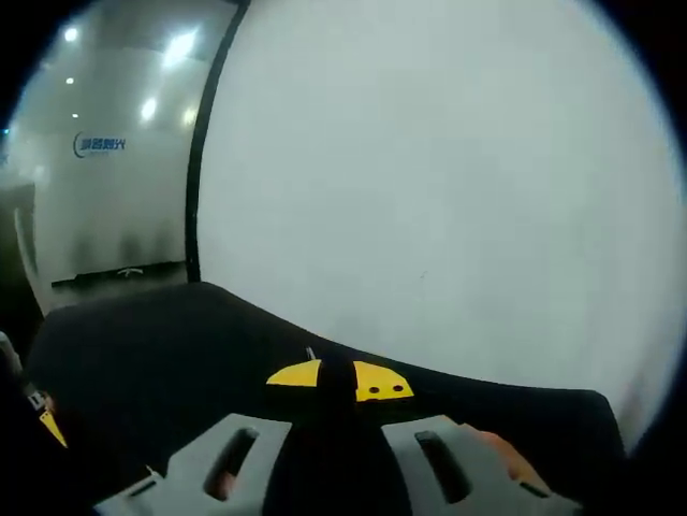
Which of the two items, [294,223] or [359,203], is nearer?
[359,203]

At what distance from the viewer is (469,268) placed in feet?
0.973

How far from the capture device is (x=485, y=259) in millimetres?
282

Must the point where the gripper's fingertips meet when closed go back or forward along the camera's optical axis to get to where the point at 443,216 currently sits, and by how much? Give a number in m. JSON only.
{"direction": "forward", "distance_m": 0.182}

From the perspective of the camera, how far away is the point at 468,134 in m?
0.269

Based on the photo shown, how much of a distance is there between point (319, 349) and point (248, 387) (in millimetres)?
157

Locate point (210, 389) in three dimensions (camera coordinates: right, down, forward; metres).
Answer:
(-0.183, 0.187, 0.243)

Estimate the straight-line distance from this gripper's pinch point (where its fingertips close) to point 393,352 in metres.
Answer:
0.288

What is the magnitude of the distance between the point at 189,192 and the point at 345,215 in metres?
0.700

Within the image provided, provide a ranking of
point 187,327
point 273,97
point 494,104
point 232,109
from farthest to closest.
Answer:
point 232,109, point 273,97, point 187,327, point 494,104

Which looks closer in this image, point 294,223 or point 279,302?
point 294,223

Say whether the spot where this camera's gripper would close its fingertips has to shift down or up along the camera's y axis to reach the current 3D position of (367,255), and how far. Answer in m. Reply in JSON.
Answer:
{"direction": "up", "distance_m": 0.058}

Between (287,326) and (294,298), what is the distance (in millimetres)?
65

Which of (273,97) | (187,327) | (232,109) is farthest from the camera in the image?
(232,109)

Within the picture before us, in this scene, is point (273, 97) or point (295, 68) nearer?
point (295, 68)

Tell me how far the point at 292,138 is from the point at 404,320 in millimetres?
435

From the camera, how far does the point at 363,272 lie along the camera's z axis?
1.292 feet

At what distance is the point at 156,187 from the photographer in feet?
1.987

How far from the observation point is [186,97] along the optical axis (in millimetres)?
594

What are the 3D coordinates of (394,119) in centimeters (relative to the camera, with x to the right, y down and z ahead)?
(9.0, -23.0, 32.8)

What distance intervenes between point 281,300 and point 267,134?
41.1 cm

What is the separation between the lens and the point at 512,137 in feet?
0.753

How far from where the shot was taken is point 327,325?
449 millimetres

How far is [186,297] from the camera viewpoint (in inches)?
22.36

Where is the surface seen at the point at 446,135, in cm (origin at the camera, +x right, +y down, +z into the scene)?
(16.1, -18.5, 28.8)

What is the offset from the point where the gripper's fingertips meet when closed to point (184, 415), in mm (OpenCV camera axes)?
(-206, 142, 52)

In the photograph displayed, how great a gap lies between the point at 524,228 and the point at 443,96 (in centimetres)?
24.1
